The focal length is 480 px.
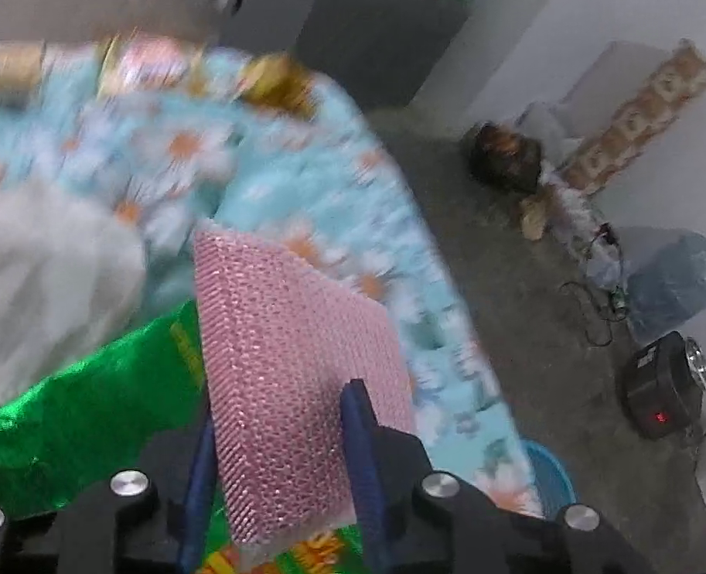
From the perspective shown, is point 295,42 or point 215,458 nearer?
point 215,458

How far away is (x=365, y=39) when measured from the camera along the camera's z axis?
1032mm

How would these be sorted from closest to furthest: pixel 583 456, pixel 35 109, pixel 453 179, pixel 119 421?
pixel 119 421
pixel 35 109
pixel 583 456
pixel 453 179

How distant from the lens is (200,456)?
0.086m

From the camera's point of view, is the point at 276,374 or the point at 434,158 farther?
the point at 434,158

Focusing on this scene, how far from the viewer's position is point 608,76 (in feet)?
4.920

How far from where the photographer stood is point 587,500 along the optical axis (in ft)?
3.266

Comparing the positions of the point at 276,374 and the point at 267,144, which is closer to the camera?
the point at 276,374

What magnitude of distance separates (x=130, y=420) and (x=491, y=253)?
1204 millimetres

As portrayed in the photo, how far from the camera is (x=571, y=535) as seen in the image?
0.212 feet

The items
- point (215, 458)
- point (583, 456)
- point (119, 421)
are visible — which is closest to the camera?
point (215, 458)

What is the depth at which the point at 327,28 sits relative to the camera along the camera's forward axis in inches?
36.80

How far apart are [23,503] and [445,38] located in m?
1.378

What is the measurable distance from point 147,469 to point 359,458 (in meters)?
0.042

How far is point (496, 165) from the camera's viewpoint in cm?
135.5

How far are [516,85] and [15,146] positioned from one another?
150.4 centimetres

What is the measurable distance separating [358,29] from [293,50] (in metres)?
0.169

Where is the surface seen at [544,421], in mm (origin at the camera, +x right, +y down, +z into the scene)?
(466, 315, 1043)

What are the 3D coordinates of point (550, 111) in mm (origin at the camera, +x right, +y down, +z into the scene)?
(746, -630, 1558)

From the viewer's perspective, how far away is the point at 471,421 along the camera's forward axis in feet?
0.931

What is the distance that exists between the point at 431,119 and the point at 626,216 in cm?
81.9

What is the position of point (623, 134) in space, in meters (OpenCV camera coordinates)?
(0.932, -0.497, 1.359)

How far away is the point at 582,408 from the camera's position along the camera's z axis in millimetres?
1140
